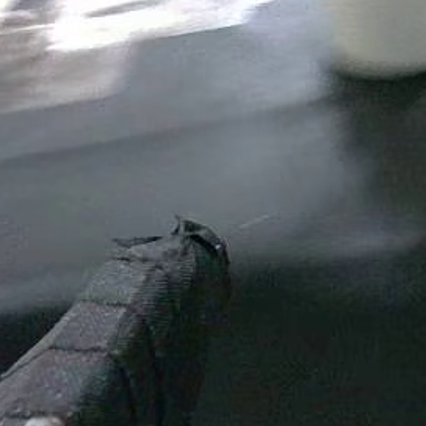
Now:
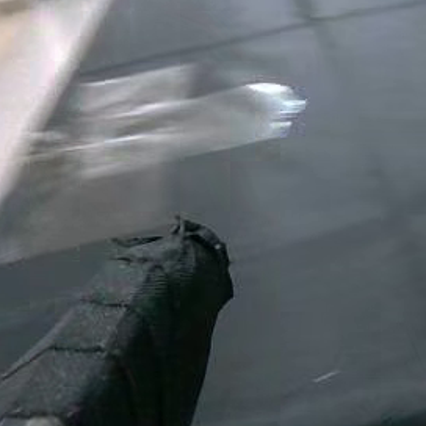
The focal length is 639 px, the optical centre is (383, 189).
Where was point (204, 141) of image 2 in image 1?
[171, 26]
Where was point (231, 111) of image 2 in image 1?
[201, 1]
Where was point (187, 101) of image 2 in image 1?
out of view
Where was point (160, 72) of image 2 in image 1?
out of view
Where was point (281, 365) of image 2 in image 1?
[217, 214]
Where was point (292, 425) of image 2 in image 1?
hidden
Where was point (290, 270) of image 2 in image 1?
[238, 137]
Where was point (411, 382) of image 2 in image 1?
[339, 234]
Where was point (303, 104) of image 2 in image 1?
out of view
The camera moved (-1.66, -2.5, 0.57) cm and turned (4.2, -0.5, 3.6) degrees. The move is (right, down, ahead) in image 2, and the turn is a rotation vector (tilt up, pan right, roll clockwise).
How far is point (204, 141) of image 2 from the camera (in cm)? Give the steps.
Match in image 1: (171, 26)
Lens distortion: small
Without the rotation = (171, 26) rotated by (-4.2, 0.5, -3.6) degrees = (172, 89)
Disparity in y = 89 - 141 = -52 px
Pixels from centre = 89 - 189 = -100 px
Depth = (focal length * move down - pixels from centre * move ahead) / disparity = (639 * (-2.5) - (-100) * 0.57) / (-52) = (-1597.5 - (-57)) / (-52) = -1540.5 / (-52) = 29.6 cm
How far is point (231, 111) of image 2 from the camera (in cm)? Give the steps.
Match in image 1: (201, 1)
Lens distortion: small
Without the rotation = (201, 1) rotated by (-4.2, 0.5, -3.6) degrees = (200, 63)
Disparity in y = 63 - 111 = -48 px
Pixels from centre = 63 - 189 = -126 px
Depth = (focal length * move down - pixels from centre * move ahead) / disparity = (639 * (-2.5) - (-126) * 0.57) / (-48) = (-1597.5 - (-71.82)) / (-48) = -1525.68 / (-48) = 31.8 cm
